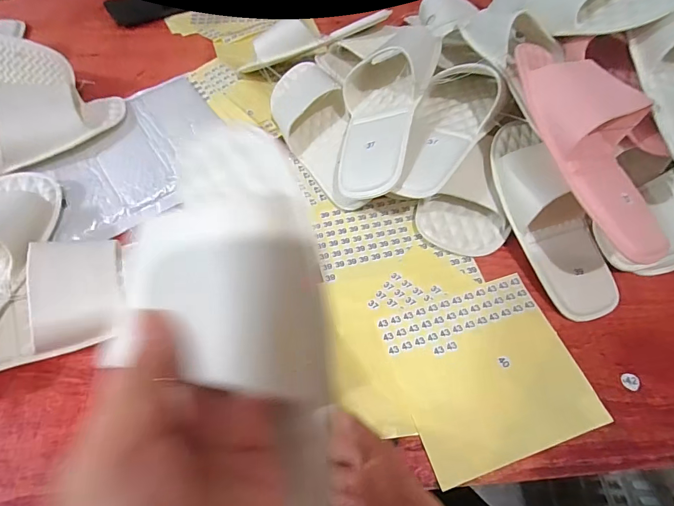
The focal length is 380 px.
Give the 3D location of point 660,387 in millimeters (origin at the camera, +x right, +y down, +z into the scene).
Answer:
(302, 126, 357)

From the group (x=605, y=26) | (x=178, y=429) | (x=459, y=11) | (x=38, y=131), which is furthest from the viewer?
(x=459, y=11)

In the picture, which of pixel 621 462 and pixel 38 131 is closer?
pixel 621 462

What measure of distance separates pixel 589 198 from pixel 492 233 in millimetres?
112

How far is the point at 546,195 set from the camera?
383mm

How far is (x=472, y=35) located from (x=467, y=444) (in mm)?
447

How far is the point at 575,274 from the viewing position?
1.304 feet

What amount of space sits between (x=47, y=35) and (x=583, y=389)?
0.914 metres

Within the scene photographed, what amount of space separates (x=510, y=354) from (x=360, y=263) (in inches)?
6.90

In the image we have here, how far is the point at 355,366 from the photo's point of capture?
14.39 inches

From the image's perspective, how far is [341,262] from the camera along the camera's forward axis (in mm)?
425

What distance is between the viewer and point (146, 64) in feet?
1.992

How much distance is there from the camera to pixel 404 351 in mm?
373

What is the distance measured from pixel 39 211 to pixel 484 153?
48.0cm

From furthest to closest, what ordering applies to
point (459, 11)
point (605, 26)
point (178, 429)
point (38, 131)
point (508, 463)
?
point (459, 11)
point (38, 131)
point (605, 26)
point (508, 463)
point (178, 429)

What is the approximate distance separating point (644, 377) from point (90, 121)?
2.218 ft

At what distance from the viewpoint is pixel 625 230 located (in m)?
0.334

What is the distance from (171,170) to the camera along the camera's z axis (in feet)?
1.552

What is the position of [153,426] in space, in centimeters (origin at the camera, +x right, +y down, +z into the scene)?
(-5.8, 5.5, 12.2)

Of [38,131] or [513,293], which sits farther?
[38,131]

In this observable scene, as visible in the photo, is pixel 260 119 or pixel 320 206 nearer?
pixel 320 206

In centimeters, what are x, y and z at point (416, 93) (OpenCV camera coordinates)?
(8.5, -17.2, 41.3)

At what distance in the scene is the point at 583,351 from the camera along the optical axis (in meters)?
0.376
